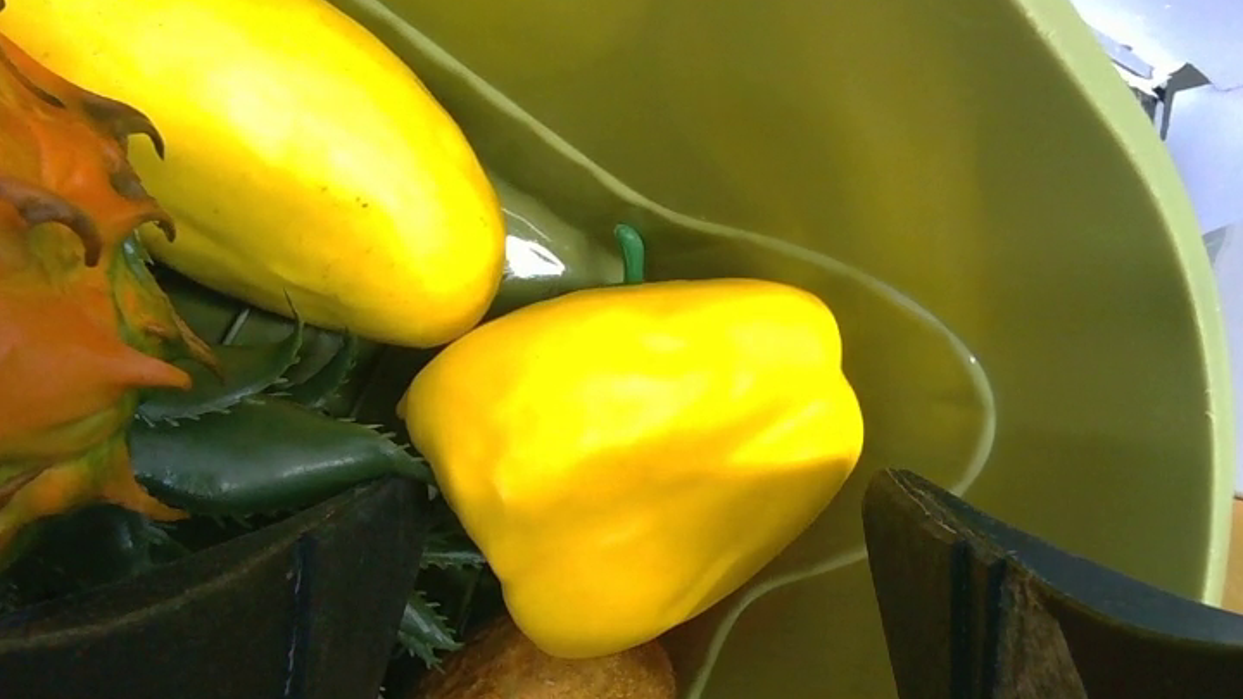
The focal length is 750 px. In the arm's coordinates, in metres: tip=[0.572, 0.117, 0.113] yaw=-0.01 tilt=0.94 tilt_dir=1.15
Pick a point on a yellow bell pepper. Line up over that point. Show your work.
Yellow bell pepper: at (636, 418)
Where the gripper would land: (643, 482)
Offset right in the picture ≈ -0.009 m
Offset up in the picture ≈ 0.015 m
Picture right, in the arm's axes = (cos(yaw), sin(yaw)) = (cos(-0.01), sin(-0.01)) = (1.000, -0.010)
Picture up, in the arm's axes = (-sin(yaw), cos(yaw)) = (0.010, 1.000)
Move = offset right × picture right + offset up × picture up = -0.009 × (1.000, -0.010) + 0.015 × (0.010, 1.000) = (-0.009, 0.015) m
Target = tip + move = (0.572, 0.117) + (-0.009, 0.015) = (0.563, 0.132) m
Length of the move = √((-0.009)² + 0.015²) = 0.017 m
Already lined up (within 0.02 m)? 0.017 < 0.02, so yes
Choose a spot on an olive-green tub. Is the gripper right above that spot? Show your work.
Olive-green tub: at (869, 137)
Where the gripper would land: (643, 482)
Offset right in the picture ≈ 0.027 m
Offset up in the picture ≈ 0.063 m
Picture right, in the arm's axes = (cos(yaw), sin(yaw)) = (cos(-0.01), sin(-0.01)) = (1.000, -0.010)
Picture up, in the arm's axes = (-sin(yaw), cos(yaw)) = (0.010, 1.000)
Move = offset right × picture right + offset up × picture up = 0.027 × (1.000, -0.010) + 0.063 × (0.010, 1.000) = (0.028, 0.063) m
Target = tip + move = (0.572, 0.117) + (0.028, 0.063) = (0.600, 0.180) m
Length of the move = √(0.028² + 0.063²) = 0.069 m
Lined up (within 0.02 m)? 0.069 ≥ 0.02, so no
